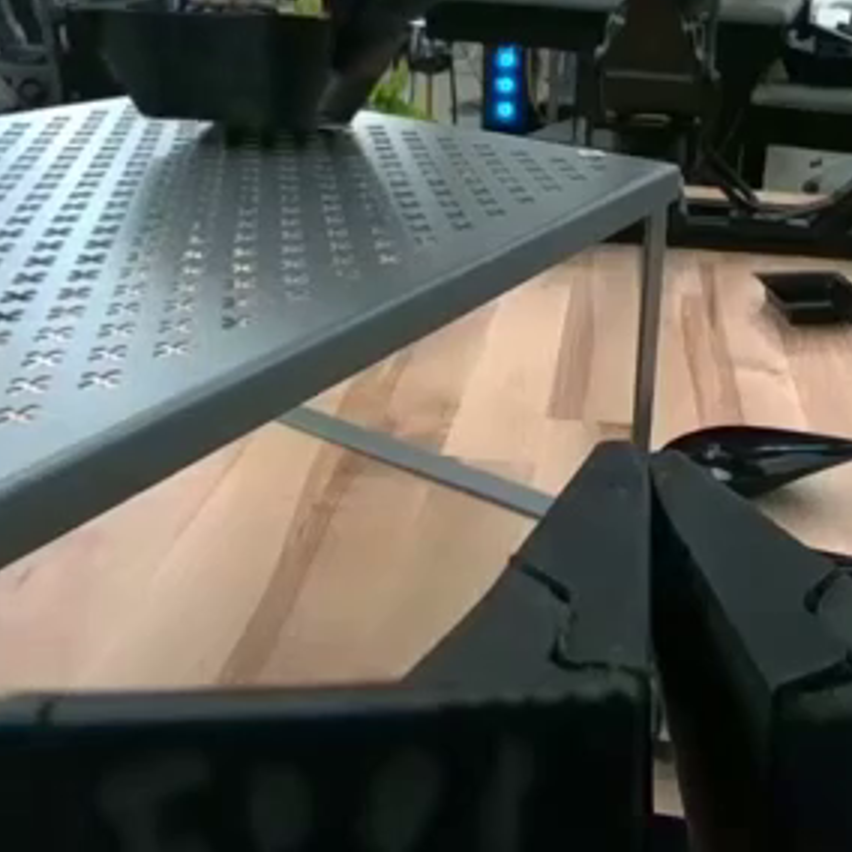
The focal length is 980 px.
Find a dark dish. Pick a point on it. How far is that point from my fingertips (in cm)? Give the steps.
Where the fingertips would meet: pixel (657, 491), depth ≈ 11.0 cm
Dark dish: pixel (214, 64), depth ≈ 33.0 cm
Ahead = object depth - fingertip depth = 33.0 - 11.0 = 22.0 cm
Right of the fingertips ≈ -13.0 cm
Down from the fingertips ≈ -10.6 cm
Straight-line distance = √(ahead² + right² + down²) = √(22.0² + (-13.0)² + (-10.6)²) = 27.7 cm
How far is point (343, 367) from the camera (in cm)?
20.8
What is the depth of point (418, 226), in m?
0.27
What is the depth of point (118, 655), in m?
0.33
